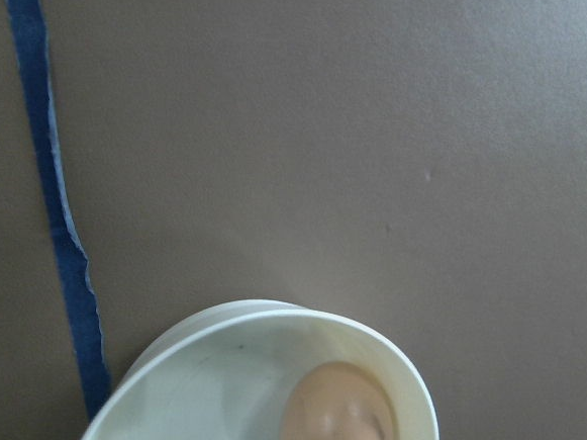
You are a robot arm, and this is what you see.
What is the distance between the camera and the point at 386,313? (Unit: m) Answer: Around 0.202 metres
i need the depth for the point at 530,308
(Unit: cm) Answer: Around 22.8 centimetres
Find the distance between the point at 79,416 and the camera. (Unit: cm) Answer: Around 16.8 centimetres
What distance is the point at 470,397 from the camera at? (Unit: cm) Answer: Around 22.4 centimetres
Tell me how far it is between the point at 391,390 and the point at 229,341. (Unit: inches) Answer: Around 2.5 inches
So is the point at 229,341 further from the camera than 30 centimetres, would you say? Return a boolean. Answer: False
